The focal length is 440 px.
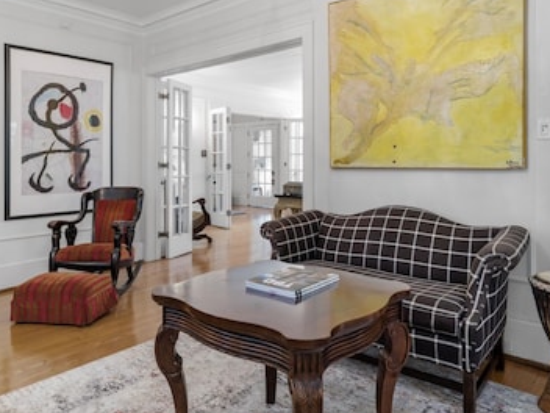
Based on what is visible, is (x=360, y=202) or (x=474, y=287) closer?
(x=474, y=287)

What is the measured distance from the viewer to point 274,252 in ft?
9.31

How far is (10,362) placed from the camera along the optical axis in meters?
2.54

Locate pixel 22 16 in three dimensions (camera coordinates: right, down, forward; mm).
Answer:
(-2372, -1784, 3811)

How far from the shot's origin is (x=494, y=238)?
8.40ft

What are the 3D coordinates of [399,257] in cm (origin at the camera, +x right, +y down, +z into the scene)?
(75, 30, 280)

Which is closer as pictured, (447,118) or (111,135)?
(447,118)

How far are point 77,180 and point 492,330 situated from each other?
12.5ft

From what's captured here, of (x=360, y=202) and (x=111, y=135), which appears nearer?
(x=360, y=202)

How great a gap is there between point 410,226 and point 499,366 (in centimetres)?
88

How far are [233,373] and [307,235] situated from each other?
100cm

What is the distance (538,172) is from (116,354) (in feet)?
8.74

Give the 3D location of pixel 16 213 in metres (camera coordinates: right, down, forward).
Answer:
(-2.42, 0.06, 3.95)

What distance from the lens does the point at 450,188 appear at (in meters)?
2.89

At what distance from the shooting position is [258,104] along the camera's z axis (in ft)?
30.1

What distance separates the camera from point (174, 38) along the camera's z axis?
4.48 m

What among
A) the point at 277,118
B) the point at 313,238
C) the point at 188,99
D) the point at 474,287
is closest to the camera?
the point at 474,287

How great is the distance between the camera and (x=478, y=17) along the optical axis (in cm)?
265

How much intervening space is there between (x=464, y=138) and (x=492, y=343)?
118cm

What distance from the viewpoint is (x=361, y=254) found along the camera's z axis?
115 inches

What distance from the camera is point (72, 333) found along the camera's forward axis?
9.78ft

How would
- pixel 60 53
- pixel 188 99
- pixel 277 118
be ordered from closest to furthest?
pixel 60 53
pixel 188 99
pixel 277 118

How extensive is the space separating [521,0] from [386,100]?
3.05 feet
